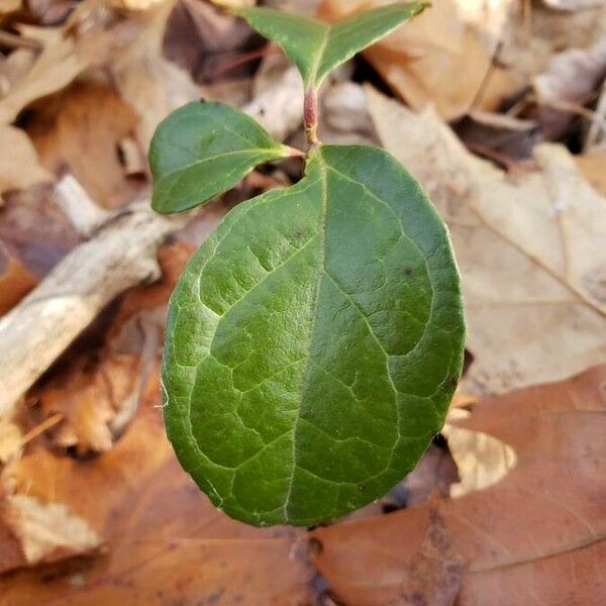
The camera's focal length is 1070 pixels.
the central midrib seen at x=310, y=330 distance from the plant stem seen at x=311, y=115 ... 3 cm.
the large glossy green leaf seen at x=314, y=342 distance from the spot at x=4, y=376 ... 4 cm.
the spot at x=458, y=77 distance from the spot at x=100, y=506 ... 9 cm.
depth at the central midrib seen at x=310, y=330 ... 10 cm.
lens-to-plant stem seen at x=311, y=115 distance ... 12 cm.
range delta the spot at x=458, y=77 minus the large glossy green leaf seen at x=314, y=342 ... 7 cm.
